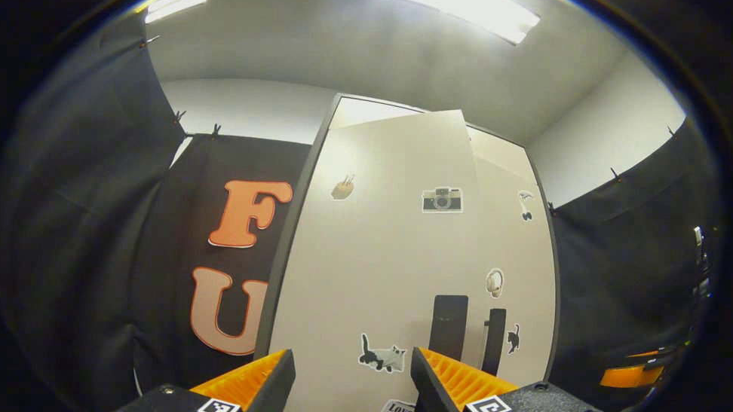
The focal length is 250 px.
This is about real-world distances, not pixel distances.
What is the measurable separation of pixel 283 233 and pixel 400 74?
2023mm

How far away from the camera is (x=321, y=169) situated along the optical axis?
36.0cm

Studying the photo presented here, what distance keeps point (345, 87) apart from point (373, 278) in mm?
2217

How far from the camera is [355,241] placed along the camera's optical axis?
0.29 metres

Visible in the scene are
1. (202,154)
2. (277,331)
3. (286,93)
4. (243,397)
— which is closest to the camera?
(243,397)

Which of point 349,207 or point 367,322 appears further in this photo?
point 349,207

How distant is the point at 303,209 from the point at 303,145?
647 mm

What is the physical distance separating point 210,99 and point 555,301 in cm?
259.2

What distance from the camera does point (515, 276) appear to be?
12.29 inches

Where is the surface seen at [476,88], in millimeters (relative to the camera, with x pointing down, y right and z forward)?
(-1185, 944, 1702)

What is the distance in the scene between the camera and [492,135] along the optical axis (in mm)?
522

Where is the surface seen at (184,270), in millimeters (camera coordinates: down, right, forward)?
(215, -584, 584)

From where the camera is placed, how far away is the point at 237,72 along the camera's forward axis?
1.85 meters

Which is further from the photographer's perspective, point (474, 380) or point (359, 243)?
point (359, 243)

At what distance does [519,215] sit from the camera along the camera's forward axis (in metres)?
0.38

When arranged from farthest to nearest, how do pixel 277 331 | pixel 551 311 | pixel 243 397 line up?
1. pixel 551 311
2. pixel 277 331
3. pixel 243 397

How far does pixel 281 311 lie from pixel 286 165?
0.69m

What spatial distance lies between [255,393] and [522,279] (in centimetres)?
39.2

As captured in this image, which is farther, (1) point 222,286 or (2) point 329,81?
(2) point 329,81

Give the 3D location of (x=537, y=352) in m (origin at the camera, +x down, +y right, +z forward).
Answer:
(0.254, 0.287, 0.245)

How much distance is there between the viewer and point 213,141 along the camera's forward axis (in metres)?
0.86

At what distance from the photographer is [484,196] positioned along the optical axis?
1.273 feet

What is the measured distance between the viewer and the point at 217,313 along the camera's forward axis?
557 millimetres
